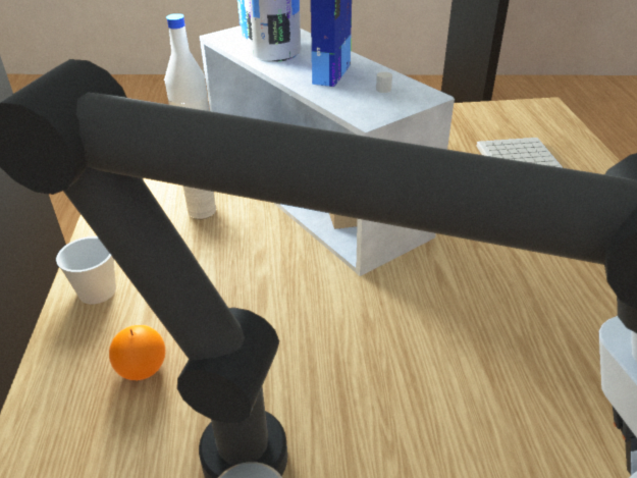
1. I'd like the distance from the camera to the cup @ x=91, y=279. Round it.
85 cm.
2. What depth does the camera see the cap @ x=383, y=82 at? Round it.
Estimated at 87 cm.
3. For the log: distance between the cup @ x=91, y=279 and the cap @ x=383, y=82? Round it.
Roughly 52 cm in a straight line.
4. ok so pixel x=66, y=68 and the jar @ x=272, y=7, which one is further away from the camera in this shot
The jar @ x=272, y=7 is farther.
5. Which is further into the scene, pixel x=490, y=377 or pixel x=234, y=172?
I'd go with pixel x=490, y=377.
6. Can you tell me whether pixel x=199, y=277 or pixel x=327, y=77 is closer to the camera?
That's pixel x=199, y=277.
